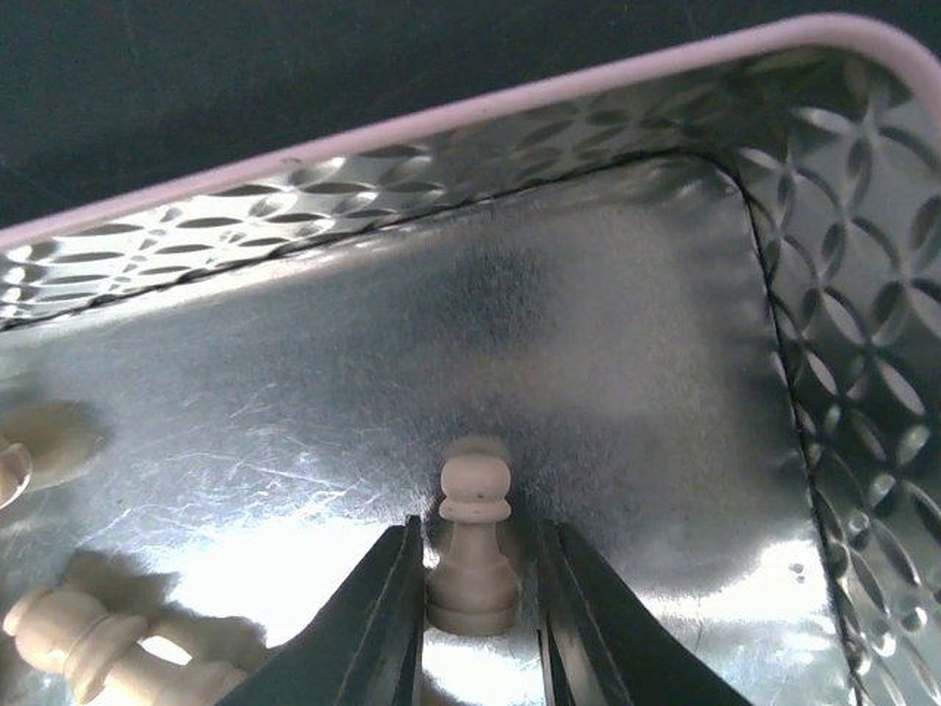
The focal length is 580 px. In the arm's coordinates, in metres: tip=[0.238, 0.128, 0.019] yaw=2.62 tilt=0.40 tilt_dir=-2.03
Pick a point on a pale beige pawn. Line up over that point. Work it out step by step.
Pale beige pawn: pixel (66, 636)
Spot straight below the gripper: (481, 555)
Gap right in the image ≈ -0.072 m
Gap up in the image ≈ -0.016 m
Image right, in the arm's axes = (cos(yaw), sin(yaw)) = (cos(2.62), sin(2.62)) = (-0.867, 0.498)
Image up, in the arm's axes = (-sin(yaw), cos(yaw)) = (-0.498, -0.867)
Move = gap right × image right + gap up × image up = -0.072 × (-0.867, 0.498) + (-0.016) × (-0.498, -0.867) = (0.070, -0.022) m
New position = tip + move = (0.238, 0.128) + (0.070, -0.022) = (0.308, 0.106) m
Distance to move = √(0.070² + (-0.022)²) = 0.073 m
Lined up to begin with (within 0.02 m)? 0.073 ≥ 0.02, so no
